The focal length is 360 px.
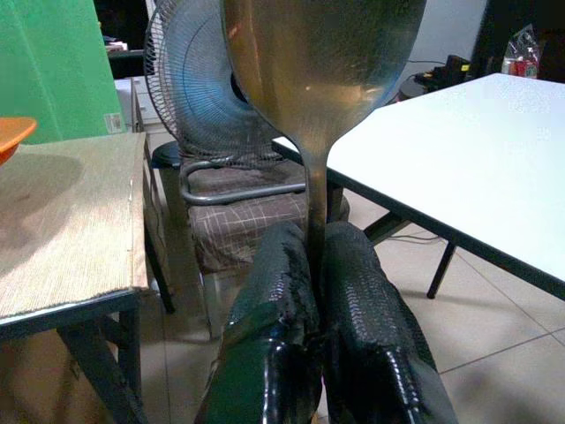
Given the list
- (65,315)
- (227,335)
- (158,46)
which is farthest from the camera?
(158,46)

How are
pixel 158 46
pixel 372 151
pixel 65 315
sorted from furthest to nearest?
pixel 158 46
pixel 372 151
pixel 65 315

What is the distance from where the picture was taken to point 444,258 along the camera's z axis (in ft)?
3.064

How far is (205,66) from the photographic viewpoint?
0.725 m

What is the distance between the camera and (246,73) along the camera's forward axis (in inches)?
3.45

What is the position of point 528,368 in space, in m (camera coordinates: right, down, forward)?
(0.591, 0.391, 0.860)

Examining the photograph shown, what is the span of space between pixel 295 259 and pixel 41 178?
1.429 ft

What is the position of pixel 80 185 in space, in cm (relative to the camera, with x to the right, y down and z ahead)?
(-22.1, -2.2, 39.3)

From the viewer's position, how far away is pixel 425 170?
16.20 inches

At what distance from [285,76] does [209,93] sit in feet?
2.317

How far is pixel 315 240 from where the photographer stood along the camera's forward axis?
0.091 metres

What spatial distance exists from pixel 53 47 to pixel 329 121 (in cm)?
48.1

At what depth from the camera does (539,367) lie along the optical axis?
0.860 m

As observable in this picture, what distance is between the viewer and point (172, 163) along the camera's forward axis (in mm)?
1039

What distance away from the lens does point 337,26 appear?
88 mm

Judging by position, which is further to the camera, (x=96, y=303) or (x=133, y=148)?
(x=133, y=148)

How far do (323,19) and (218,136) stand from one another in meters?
0.760

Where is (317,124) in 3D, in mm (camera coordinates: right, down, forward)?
(9, -22, 96)

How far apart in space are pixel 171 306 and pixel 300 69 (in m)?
1.047

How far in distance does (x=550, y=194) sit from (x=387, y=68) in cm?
35.5

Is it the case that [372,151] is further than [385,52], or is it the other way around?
[372,151]

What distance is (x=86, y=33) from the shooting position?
0.442 metres
